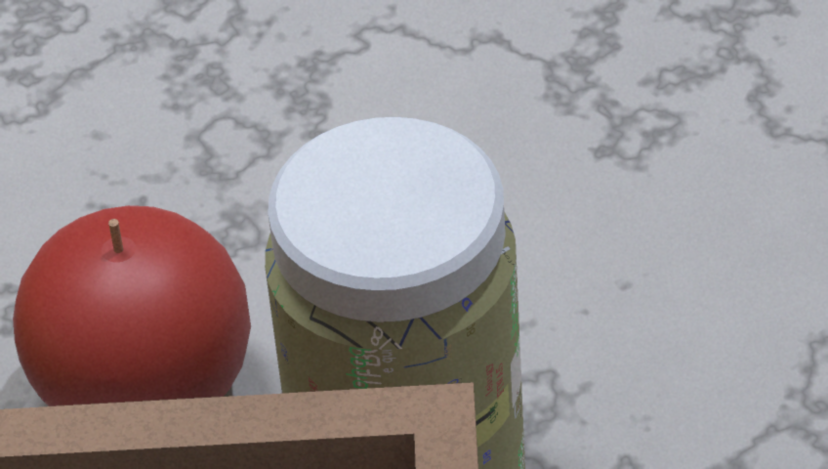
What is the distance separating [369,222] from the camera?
694mm

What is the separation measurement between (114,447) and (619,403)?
0.641ft

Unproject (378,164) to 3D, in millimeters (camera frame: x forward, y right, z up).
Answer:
(706, -8, 16)

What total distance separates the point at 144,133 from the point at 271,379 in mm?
103

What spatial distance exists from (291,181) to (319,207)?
0.037 feet

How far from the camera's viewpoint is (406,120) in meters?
0.715

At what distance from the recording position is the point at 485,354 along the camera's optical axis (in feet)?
2.328

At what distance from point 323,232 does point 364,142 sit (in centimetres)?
3.0

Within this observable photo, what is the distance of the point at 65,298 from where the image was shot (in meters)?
0.763

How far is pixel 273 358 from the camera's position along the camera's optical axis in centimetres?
81.5

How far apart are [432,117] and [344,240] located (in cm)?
18.8

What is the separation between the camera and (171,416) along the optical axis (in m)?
0.648

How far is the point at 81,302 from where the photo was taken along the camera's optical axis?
761 millimetres

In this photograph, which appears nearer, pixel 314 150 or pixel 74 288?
pixel 314 150

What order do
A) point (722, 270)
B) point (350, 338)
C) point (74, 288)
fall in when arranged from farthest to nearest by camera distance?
1. point (722, 270)
2. point (74, 288)
3. point (350, 338)

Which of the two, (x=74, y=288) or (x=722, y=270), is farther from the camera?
(x=722, y=270)

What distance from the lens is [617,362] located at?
808mm

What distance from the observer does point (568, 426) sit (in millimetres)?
794

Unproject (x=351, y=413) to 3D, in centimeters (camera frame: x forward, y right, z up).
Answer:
(64.6, -1.3, -3.9)

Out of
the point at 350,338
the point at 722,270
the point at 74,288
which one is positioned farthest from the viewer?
the point at 722,270

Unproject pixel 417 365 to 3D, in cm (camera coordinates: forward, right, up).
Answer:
(69.9, 0.1, -3.1)

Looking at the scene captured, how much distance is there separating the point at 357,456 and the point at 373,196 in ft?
0.252
